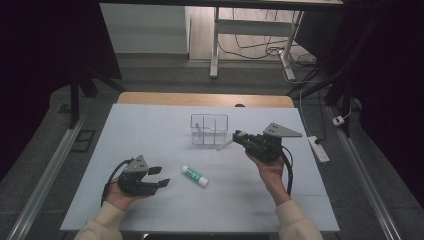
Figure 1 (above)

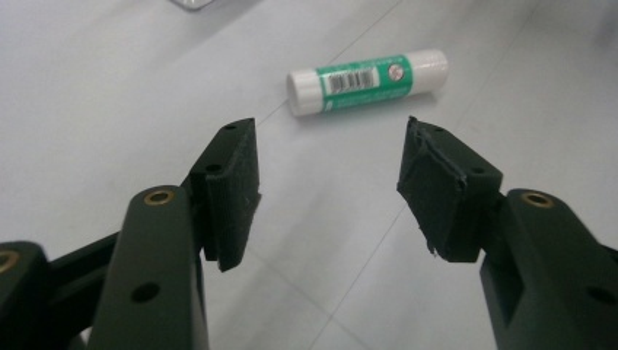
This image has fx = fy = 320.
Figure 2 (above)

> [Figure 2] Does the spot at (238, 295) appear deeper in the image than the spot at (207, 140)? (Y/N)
N
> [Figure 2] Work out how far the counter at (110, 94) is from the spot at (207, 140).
Best guess: 6.7 centimeters.
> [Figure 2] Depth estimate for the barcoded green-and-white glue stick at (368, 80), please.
17.8 centimeters, roughly.
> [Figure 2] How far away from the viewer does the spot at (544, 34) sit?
I'd estimate 25.6 centimeters.
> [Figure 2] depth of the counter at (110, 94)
That's 18.3 centimeters.
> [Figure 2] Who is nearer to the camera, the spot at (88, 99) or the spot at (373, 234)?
Pretty sure it's the spot at (373, 234).
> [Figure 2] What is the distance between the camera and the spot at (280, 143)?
The spot at (280, 143) sits about 17.7 centimeters away.
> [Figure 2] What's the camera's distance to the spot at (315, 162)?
The depth is 17.3 centimeters.
